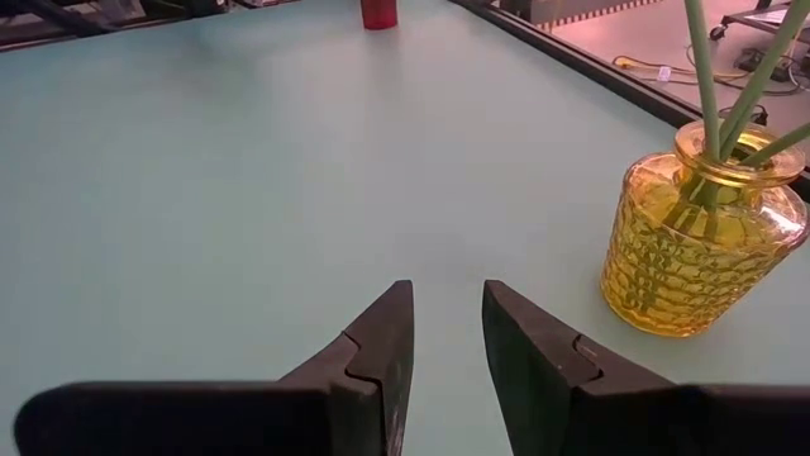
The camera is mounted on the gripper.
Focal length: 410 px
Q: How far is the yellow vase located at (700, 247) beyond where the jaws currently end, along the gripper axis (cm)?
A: 6.1 cm.
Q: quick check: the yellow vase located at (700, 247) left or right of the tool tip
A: Right.
